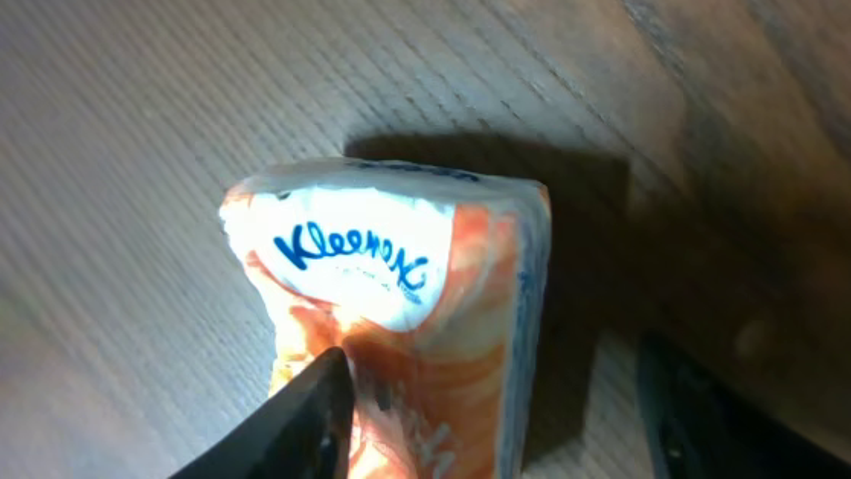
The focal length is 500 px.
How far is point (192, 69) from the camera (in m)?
0.12
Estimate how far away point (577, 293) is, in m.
0.10
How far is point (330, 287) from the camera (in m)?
0.08
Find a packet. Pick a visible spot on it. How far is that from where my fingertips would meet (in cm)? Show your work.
Where the fingertips would meet: at (482, 384), depth ≈ 9.5 cm
Packet: at (391, 249), depth ≈ 7.5 cm
Ahead = object depth − fingertip depth = 7.5 − 9.5 = -2.0 cm
Right of the fingertips ≈ -1.4 cm
Down from the fingertips ≈ -2.8 cm
Straight-line distance = √(ahead² + right² + down²) = √((-2.0)² + (-1.4)² + (-2.8)²) = 3.7 cm
